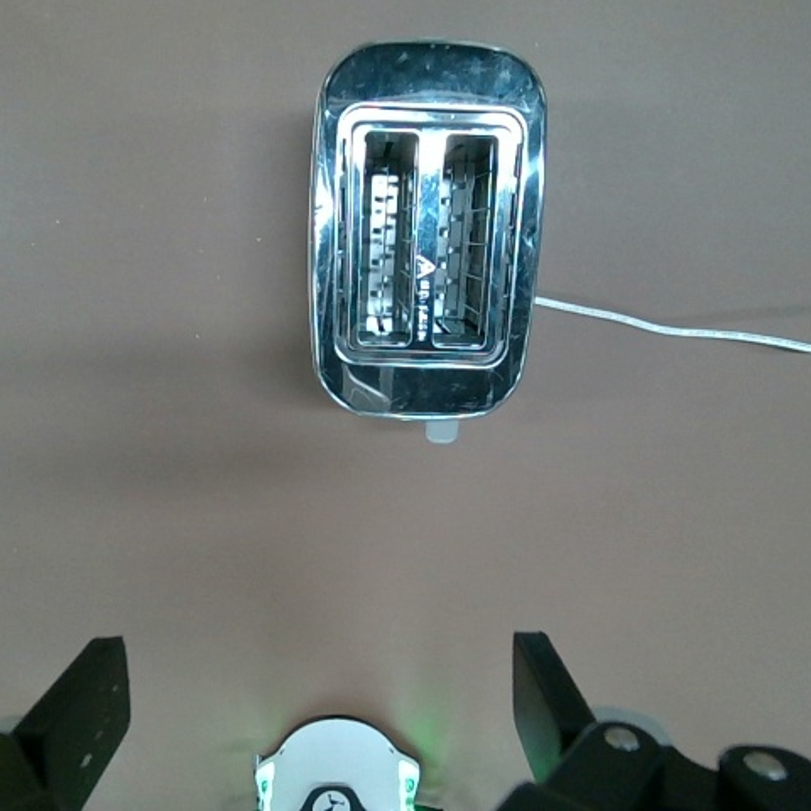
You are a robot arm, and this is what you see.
est. length of the toaster seen at (428, 227) - 246mm
the toaster seen at (428, 227) width estimate - 156mm
